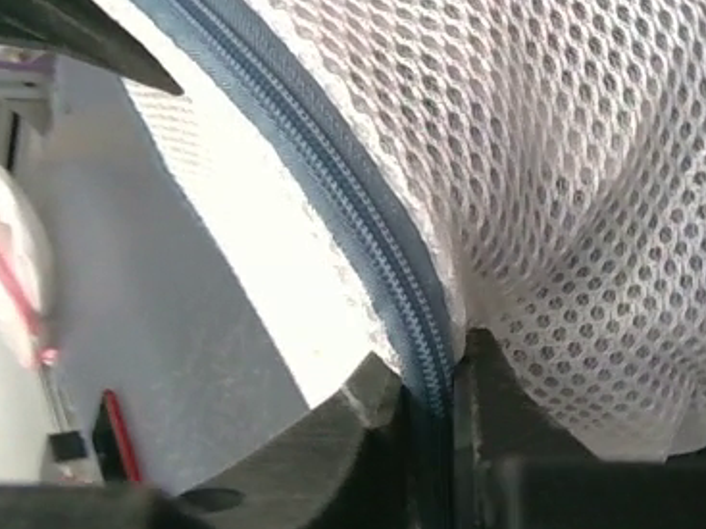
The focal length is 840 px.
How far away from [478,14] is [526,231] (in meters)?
0.035

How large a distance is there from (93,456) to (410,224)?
705 millimetres

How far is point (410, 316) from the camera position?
0.112 metres

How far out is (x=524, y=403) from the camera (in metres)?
0.101

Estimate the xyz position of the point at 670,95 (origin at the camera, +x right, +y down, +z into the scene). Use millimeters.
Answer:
(55, -29, 137)

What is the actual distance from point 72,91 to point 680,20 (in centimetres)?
69.3

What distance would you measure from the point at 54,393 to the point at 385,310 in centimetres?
82.5

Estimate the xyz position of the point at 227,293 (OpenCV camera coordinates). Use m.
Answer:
(-0.070, 0.016, 0.501)

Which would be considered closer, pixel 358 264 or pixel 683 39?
pixel 358 264

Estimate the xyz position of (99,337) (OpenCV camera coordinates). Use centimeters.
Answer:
(-20.7, 6.0, 73.4)

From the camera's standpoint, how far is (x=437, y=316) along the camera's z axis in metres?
0.113

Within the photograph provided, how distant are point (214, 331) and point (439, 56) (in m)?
0.415

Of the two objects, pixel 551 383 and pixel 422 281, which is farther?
pixel 551 383

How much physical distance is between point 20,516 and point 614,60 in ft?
0.399

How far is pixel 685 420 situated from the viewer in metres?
0.162

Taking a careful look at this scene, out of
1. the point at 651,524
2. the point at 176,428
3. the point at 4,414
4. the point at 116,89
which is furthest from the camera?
the point at 4,414

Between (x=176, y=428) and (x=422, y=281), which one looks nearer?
(x=422, y=281)

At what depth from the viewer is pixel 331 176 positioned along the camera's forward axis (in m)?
0.111

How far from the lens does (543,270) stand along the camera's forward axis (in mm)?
136

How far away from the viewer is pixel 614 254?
0.141 metres

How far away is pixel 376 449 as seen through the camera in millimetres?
92

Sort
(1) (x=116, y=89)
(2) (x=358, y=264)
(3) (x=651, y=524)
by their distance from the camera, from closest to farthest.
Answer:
(3) (x=651, y=524), (2) (x=358, y=264), (1) (x=116, y=89)

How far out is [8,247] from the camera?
825 millimetres
